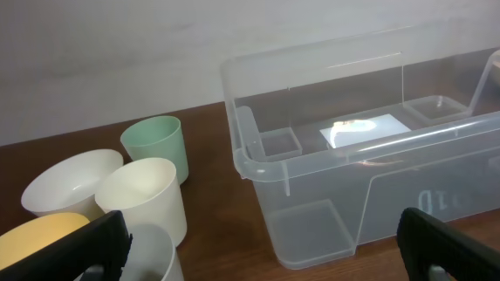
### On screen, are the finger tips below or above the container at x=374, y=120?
below

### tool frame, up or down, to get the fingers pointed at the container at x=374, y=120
down

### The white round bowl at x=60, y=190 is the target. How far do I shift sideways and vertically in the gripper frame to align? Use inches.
11.5 inches to the left / 7.3 inches down

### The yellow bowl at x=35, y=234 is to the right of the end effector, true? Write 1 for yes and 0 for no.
0

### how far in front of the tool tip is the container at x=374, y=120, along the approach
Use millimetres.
approximately 345 millimetres

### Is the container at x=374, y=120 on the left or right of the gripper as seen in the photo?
right

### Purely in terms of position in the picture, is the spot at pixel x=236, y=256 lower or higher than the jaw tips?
lower

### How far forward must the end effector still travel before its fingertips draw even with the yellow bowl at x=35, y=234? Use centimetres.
approximately 14.5 centimetres

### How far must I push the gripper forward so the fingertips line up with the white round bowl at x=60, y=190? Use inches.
approximately 9.6 inches

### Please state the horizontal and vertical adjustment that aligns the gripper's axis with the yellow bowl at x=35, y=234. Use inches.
9.7 inches to the left / 6.4 inches down

